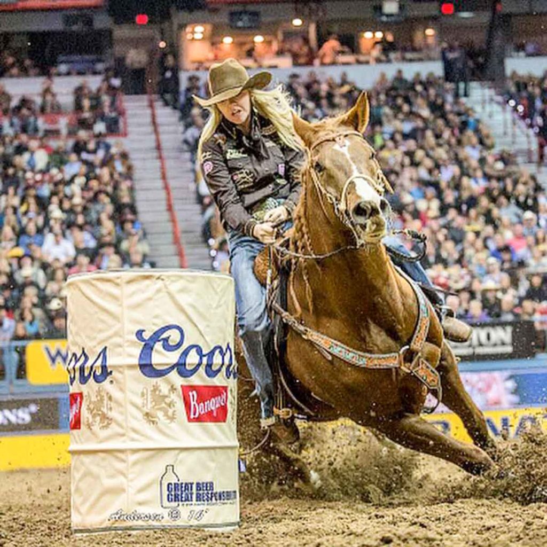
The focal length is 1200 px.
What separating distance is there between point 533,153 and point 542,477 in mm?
17718

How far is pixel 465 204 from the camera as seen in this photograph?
1988 cm

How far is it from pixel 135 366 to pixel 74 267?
12.5 metres

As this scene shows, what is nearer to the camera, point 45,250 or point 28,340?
point 28,340

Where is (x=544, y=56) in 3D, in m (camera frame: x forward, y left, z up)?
(26.20, -5.91, 4.73)

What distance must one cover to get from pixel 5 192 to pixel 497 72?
11.8 metres

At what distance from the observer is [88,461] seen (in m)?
5.43

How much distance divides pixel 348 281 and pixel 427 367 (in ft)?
2.20

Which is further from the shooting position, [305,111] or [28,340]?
[305,111]

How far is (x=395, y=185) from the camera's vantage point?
66.7 ft

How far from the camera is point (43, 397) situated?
40.2 feet

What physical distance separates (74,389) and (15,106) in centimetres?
1848

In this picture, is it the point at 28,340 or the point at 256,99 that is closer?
the point at 256,99

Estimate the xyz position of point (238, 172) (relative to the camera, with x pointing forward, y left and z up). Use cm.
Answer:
(714, 21, 60)

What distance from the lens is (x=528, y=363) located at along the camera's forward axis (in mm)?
12797

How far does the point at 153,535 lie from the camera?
528 centimetres

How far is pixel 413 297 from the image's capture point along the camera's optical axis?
6418mm

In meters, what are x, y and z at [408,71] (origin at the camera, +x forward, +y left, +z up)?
(24.95, -2.82, 4.20)

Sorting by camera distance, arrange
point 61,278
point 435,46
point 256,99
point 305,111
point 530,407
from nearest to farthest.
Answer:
point 256,99 < point 530,407 < point 61,278 < point 305,111 < point 435,46

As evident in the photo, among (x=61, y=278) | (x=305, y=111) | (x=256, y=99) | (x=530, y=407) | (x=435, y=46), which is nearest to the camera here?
(x=256, y=99)

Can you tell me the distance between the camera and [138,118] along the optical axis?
78.1 ft

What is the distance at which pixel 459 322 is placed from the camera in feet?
23.7

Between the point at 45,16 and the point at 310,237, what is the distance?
21.8 m
